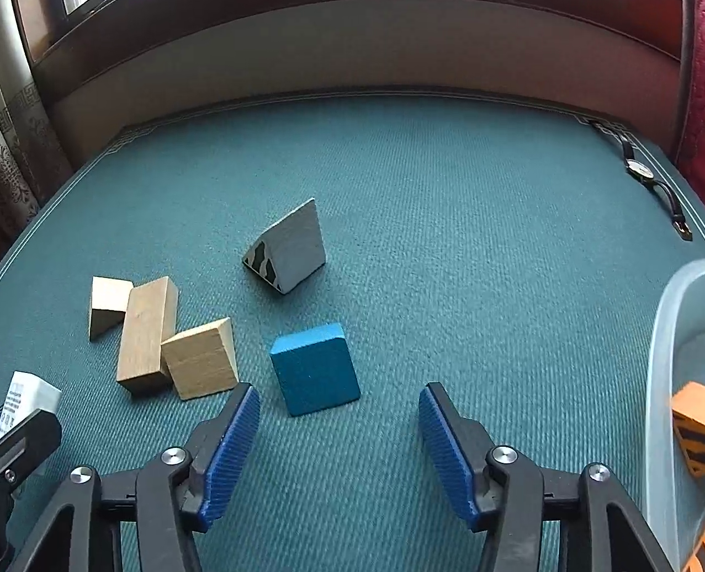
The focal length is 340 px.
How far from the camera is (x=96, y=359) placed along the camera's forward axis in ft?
0.498

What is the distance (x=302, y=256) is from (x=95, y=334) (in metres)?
0.138

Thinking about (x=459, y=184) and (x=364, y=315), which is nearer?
(x=364, y=315)

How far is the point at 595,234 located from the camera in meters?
0.176

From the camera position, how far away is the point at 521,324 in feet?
0.469

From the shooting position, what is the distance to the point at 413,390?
0.130 meters

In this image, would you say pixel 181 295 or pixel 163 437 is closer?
pixel 163 437

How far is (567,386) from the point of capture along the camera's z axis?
0.120m

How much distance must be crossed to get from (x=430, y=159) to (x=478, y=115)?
117 mm

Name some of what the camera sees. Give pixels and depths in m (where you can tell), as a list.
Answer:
- blue block (316, 368): 0.125 m
- clear plastic container (671, 330)
- teal mat (450, 199): 0.207 m
- wristwatch (642, 172)

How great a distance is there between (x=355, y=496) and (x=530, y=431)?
72 mm

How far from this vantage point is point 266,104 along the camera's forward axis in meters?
0.364

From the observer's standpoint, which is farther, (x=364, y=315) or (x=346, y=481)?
(x=364, y=315)

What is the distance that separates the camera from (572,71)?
29.3 cm

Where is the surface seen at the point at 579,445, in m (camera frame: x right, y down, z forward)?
(0.092, 0.063, 0.103)

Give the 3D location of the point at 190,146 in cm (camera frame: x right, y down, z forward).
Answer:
(-17.3, -15.3, 31.6)

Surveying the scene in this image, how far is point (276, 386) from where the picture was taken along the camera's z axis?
136 mm

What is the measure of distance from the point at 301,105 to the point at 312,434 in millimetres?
346
